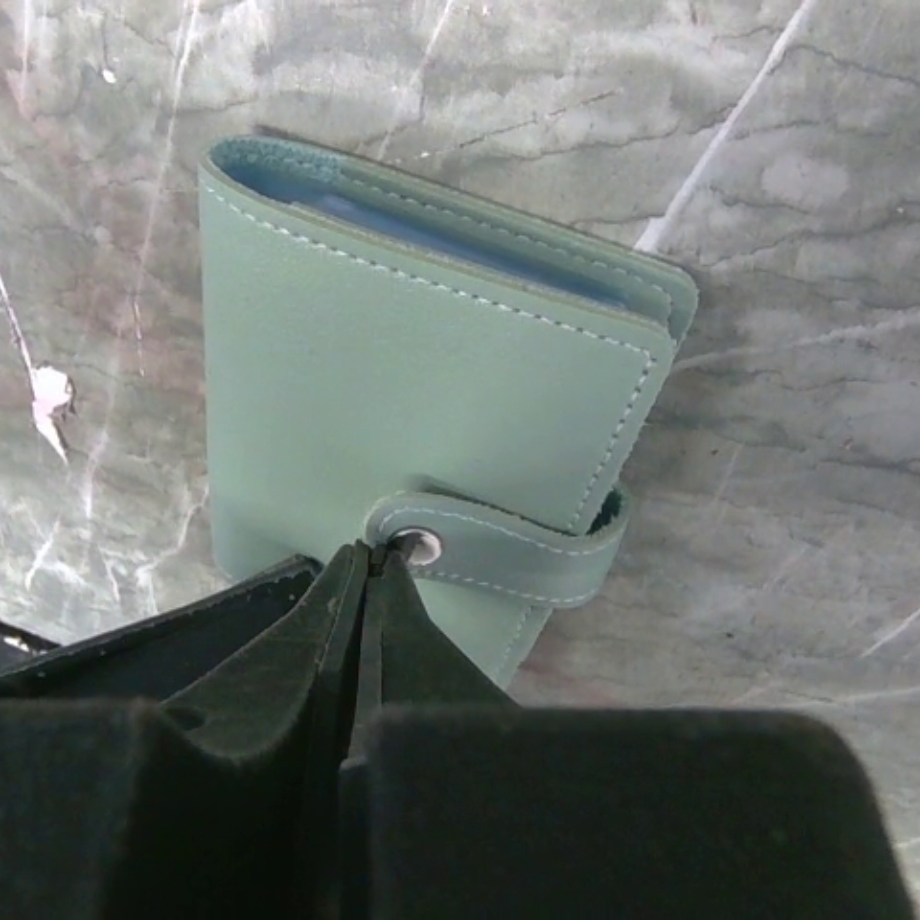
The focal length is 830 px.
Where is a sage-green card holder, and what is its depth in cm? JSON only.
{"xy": [445, 336], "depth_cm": 11.9}
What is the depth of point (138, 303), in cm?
17.0
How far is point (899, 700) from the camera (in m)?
0.16
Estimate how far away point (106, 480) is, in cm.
21.8
